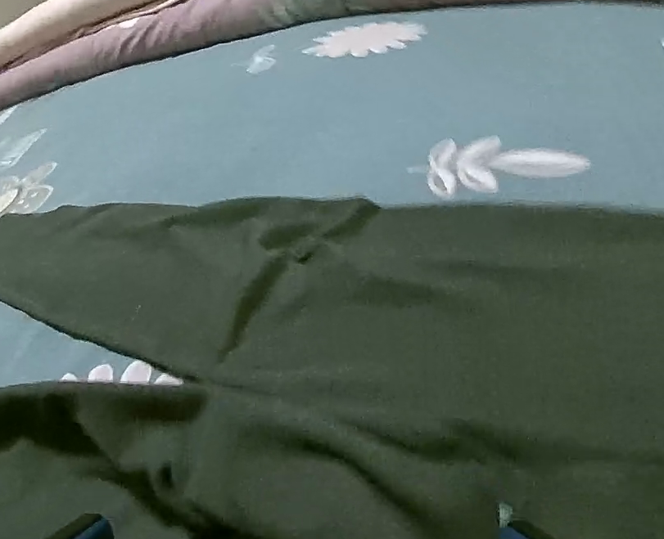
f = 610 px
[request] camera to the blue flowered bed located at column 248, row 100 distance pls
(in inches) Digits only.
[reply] 25.4
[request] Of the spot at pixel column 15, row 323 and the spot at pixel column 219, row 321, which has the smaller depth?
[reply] spot at pixel column 219, row 321
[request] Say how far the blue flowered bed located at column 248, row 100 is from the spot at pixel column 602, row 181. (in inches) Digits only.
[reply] 15.9
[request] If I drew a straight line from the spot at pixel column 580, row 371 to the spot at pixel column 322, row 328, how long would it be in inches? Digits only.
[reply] 5.2
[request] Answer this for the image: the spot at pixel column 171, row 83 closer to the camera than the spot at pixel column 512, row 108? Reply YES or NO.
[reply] NO
